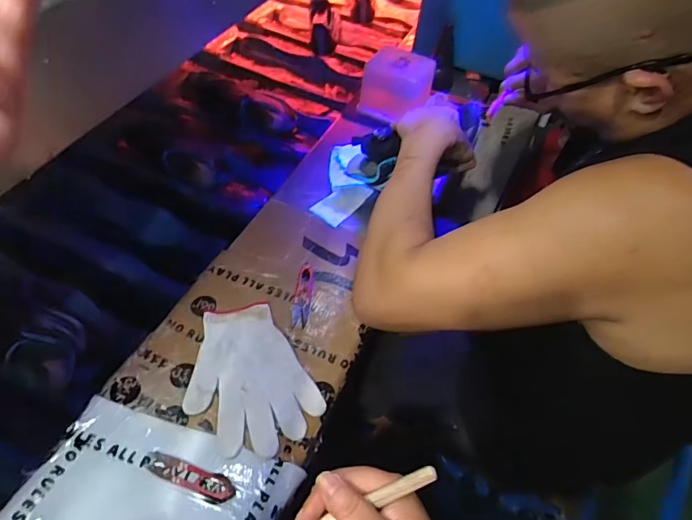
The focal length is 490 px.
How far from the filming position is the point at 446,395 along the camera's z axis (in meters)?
0.77

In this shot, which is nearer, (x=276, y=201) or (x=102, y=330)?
(x=102, y=330)

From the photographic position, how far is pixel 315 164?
0.88 m

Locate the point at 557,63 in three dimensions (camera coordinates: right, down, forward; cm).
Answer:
(18.2, -16.8, 41.8)

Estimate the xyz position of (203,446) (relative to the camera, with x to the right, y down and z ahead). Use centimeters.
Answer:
(-16.0, 20.9, 54.6)

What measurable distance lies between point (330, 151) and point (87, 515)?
2.127 ft

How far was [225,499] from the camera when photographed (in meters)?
0.51

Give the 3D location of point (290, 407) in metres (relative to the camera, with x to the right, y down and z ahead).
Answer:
(-0.066, 0.176, 0.581)

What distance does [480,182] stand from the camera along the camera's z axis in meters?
1.28

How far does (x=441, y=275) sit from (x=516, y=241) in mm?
76

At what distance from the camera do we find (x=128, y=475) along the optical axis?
52.1 centimetres

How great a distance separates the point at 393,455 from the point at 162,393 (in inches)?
17.02

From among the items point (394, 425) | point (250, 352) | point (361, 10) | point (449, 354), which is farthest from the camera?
point (361, 10)

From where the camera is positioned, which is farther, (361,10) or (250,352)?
(361,10)

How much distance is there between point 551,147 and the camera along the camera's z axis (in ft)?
4.48

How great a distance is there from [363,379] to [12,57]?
2.426 feet

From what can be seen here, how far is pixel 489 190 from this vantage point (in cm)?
129.0

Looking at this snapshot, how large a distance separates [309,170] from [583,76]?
52.5cm

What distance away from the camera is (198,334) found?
0.63 m

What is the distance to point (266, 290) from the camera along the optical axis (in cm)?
68.6

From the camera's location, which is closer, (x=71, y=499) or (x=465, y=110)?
(x=71, y=499)

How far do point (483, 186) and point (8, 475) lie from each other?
1132 mm

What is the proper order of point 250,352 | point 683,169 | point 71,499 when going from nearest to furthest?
point 683,169
point 71,499
point 250,352
